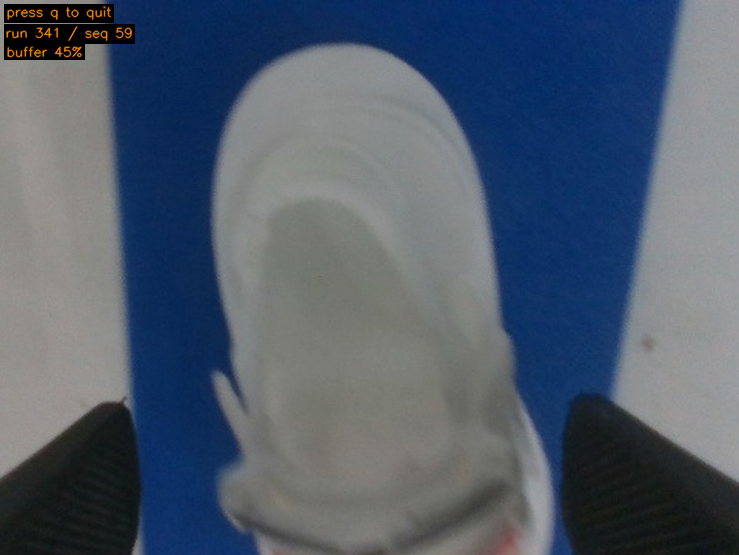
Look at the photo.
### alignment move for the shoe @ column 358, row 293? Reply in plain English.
0.1 inches to the right and 0.7 inches up in the tool frame.

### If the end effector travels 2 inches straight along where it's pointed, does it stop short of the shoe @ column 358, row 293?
Nope.

